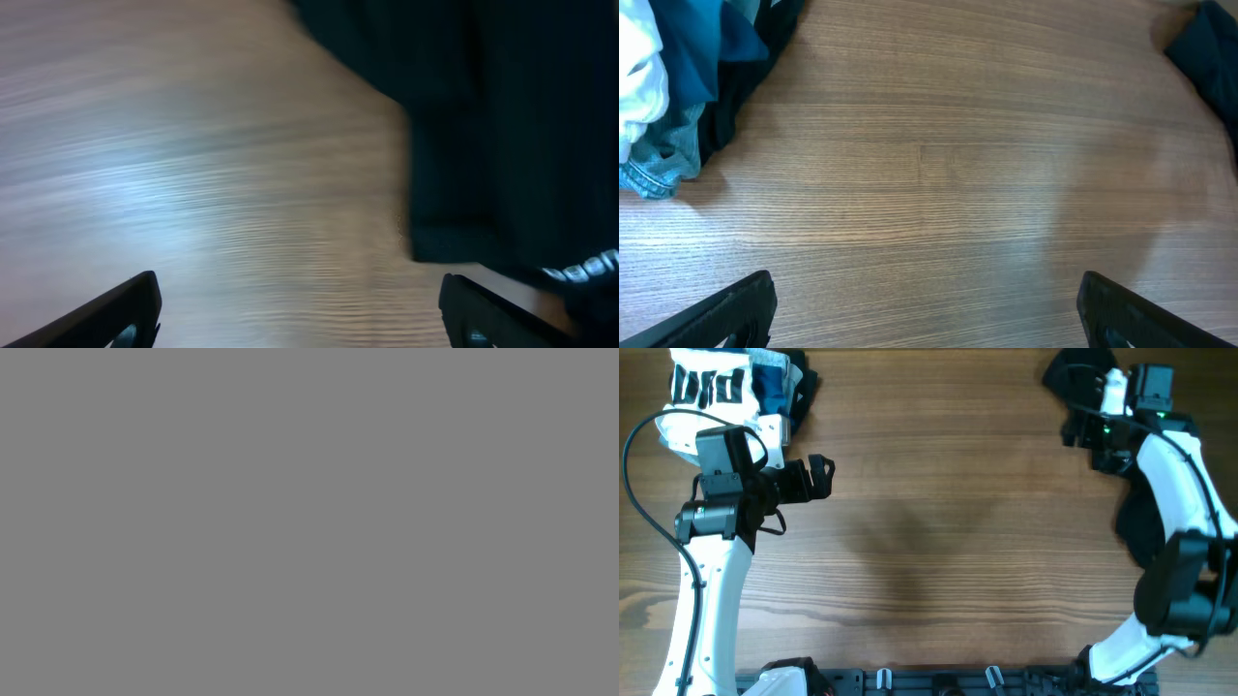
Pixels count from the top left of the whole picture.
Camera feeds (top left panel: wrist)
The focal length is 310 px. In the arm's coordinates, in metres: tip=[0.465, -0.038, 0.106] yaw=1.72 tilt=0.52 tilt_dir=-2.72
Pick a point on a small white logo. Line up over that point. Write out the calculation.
Small white logo: at (586, 267)
Spot straight below the gripper: (332, 238)
Offset right in the picture ≈ 0.110 m
Offset up in the picture ≈ -0.001 m
Picture right, in the arm's axes = (cos(yaw), sin(yaw)) = (cos(1.72), sin(1.72)) = (-0.149, 0.989)
Picture up, in the arm's axes = (-sin(yaw), cos(yaw)) = (-0.989, -0.149)
Move = offset right × picture right + offset up × picture up = 0.110 × (-0.149, 0.989) + (-0.001) × (-0.989, -0.149) = (-0.015, 0.109) m
Goal = tip + move = (0.465, -0.038) + (-0.015, 0.109) = (0.450, 0.071) m
Distance to move = √((-0.015)² + 0.109²) = 0.110 m
Lined up to begin with (within 0.02 m)? 0.110 ≥ 0.02, so no
